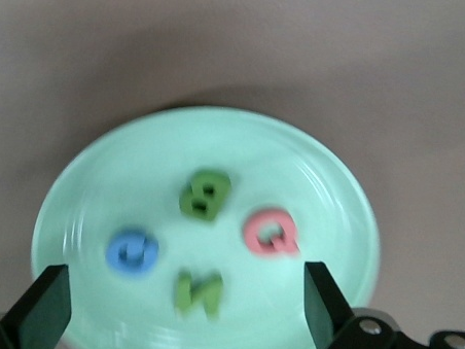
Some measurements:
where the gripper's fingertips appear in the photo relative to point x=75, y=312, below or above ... above
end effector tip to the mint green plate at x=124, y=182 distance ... 3 inches
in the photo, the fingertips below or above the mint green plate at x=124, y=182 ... below
